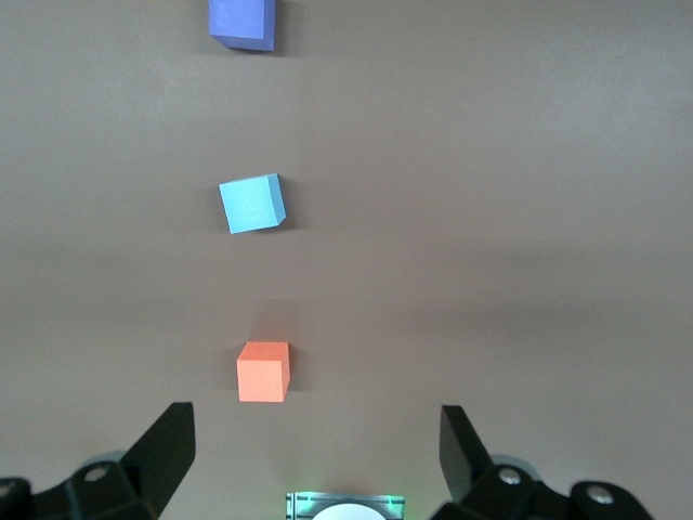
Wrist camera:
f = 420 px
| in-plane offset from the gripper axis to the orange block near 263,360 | Left 10.1 centimeters; down 11.9 centimeters |
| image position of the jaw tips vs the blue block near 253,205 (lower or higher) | Lower |
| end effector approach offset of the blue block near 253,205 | 35.3 centimeters |
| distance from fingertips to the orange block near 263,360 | 42.0 centimeters |
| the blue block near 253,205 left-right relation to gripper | Left |
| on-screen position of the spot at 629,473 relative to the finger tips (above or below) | Below |
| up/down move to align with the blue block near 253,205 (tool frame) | Up 8.7 centimeters |
